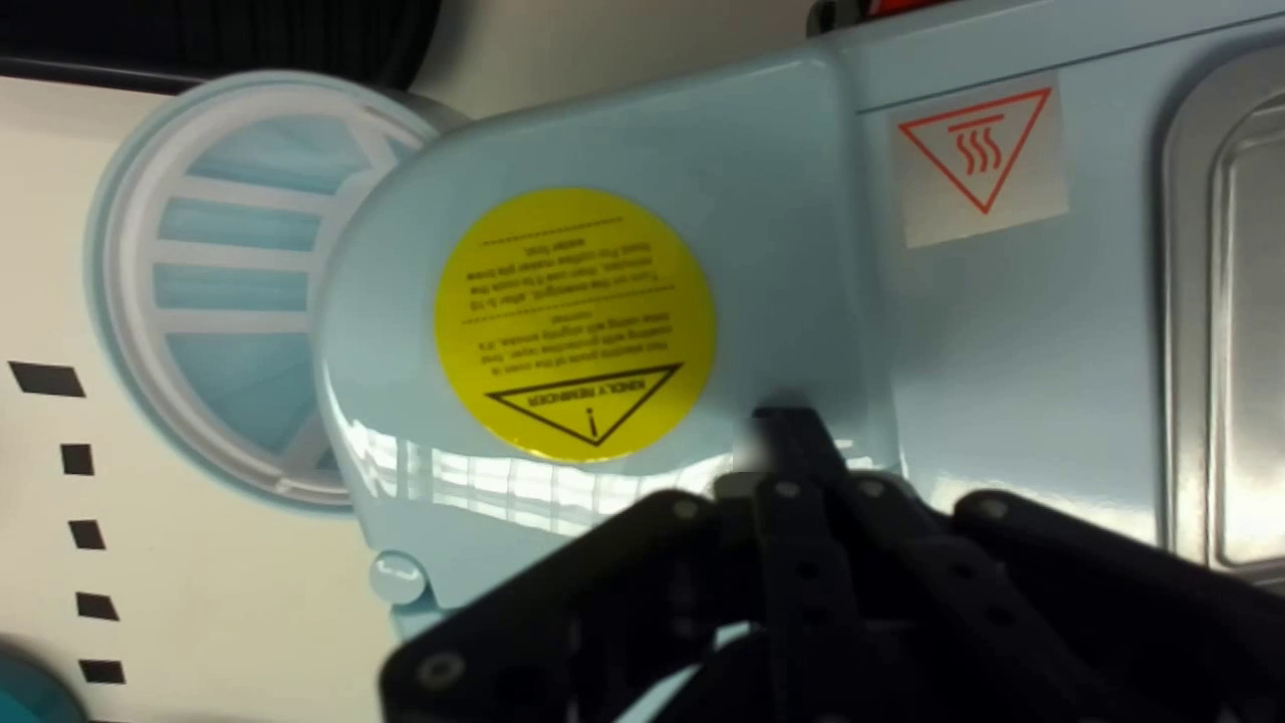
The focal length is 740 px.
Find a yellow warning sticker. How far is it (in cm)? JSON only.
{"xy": [573, 317], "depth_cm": 16.6}
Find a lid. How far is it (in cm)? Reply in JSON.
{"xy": [247, 169], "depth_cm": 19.5}
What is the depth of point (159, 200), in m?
0.187
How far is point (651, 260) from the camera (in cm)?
16.1
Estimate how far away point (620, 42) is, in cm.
34.1
